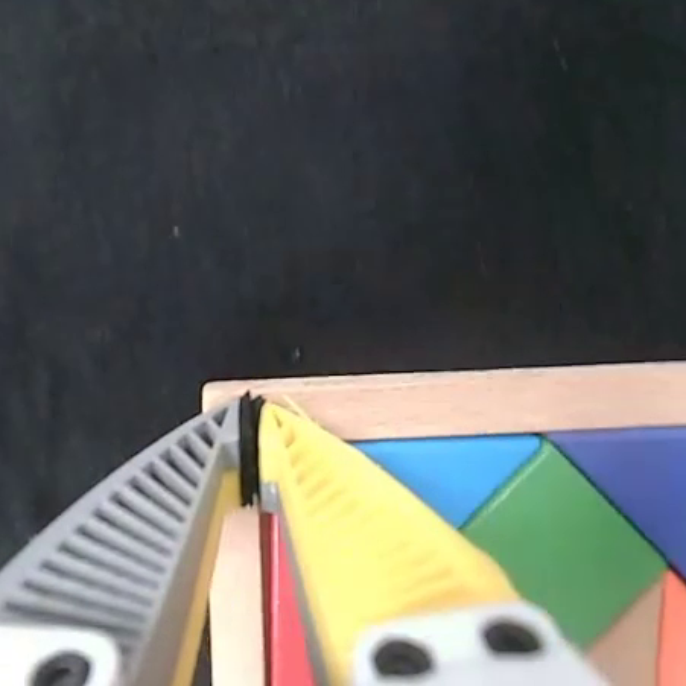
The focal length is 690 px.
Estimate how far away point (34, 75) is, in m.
0.113
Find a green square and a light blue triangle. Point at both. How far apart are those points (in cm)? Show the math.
Green square: at (569, 552), depth ≈ 12.3 cm
Light blue triangle: at (454, 473), depth ≈ 12.3 cm
Offset across the image ≈ 2.4 cm
Depth offset = 12.3 - 12.3 = 0.0 cm
Straight-line distance = √(offset across the image² + depth offset²) = √(2.4² + 0.0²) = 2.4 cm
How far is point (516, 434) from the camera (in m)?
0.127
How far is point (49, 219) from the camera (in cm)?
11.8
